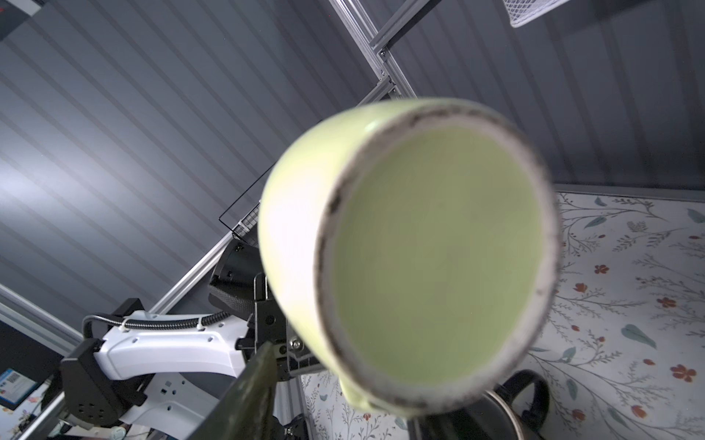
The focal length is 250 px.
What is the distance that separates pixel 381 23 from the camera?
0.617m

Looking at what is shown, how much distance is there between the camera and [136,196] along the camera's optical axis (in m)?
0.584

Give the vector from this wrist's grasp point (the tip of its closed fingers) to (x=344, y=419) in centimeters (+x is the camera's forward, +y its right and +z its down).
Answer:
(40.3, 1.0, 33.7)

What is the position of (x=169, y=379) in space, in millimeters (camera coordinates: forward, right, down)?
(372, -255, 234)

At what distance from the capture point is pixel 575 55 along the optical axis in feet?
1.246

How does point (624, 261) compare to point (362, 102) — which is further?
point (362, 102)

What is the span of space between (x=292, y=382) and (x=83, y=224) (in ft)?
2.047

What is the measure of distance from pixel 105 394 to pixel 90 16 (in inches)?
26.30

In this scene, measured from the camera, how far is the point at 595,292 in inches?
14.30

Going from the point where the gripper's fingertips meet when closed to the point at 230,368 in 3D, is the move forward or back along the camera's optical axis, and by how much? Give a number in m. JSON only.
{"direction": "forward", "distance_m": 0.192}

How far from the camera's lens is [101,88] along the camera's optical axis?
534 millimetres

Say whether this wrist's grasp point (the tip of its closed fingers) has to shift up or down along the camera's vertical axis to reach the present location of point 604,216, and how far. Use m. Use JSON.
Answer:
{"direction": "up", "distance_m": 0.046}

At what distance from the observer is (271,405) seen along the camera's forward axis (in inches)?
3.38

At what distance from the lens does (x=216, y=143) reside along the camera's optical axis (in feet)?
2.008

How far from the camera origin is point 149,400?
343 mm

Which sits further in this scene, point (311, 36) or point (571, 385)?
point (311, 36)

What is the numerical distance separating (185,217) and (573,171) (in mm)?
885

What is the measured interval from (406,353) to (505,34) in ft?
1.858

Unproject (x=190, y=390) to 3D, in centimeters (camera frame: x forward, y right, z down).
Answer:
(38.6, -23.2, 25.8)

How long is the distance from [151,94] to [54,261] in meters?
0.420

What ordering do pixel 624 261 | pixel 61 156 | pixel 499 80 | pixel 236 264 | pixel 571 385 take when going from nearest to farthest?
pixel 236 264
pixel 571 385
pixel 624 261
pixel 499 80
pixel 61 156

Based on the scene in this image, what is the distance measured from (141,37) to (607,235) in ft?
3.160

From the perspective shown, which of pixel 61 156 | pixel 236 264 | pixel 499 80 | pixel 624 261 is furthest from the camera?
pixel 61 156

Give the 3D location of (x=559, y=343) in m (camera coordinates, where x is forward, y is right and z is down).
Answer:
(0.351, 0.313, 0.173)

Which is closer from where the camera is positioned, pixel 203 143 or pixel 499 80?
pixel 499 80

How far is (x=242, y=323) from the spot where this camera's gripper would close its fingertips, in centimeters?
24.8

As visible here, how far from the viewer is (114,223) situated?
0.581 m
